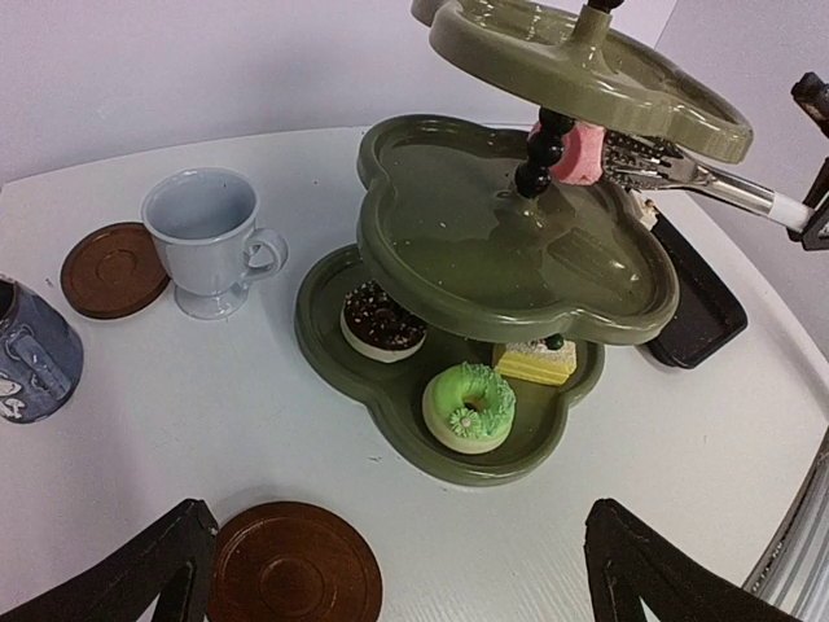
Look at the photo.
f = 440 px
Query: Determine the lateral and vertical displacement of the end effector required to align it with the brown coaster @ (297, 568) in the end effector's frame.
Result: The sideways and vertical offset from the gripper's axis to the brown coaster @ (297, 568) is 2.5 inches left and 6.1 inches down.
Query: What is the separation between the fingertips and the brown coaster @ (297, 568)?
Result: About 7.2 inches from the brown coaster.
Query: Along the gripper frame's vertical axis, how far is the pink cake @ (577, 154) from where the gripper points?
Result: Approximately 2.4 inches up.
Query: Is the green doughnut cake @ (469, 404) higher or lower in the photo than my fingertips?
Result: In the photo, the green doughnut cake @ (469, 404) appears higher than the fingertips.
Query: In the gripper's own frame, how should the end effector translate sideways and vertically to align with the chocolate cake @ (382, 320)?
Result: The gripper should go 0.6 inches left and 2.7 inches down.
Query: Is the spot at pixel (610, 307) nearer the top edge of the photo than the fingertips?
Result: Yes.
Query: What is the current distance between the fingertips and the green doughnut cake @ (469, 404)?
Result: I estimate 9.1 inches.
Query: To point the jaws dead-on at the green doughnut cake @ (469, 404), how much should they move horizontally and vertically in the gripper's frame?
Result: Go 2.0 inches right and 4.6 inches down.
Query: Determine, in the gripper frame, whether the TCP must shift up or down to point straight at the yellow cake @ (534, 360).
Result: In the gripper frame, the vertical direction toward the yellow cake @ (534, 360) is down.
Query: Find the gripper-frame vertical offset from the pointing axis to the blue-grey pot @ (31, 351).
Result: The up/down move of the end effector in its own frame that lines it up with the blue-grey pot @ (31, 351) is 1.0 inches down.
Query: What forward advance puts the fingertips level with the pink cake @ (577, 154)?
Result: 9.3 inches or so.
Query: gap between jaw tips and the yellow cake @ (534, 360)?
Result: About 10.6 inches from the yellow cake @ (534, 360).
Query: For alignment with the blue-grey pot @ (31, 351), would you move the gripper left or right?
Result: The answer is left.
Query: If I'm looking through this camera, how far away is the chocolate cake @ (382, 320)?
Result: Around 13.2 inches.
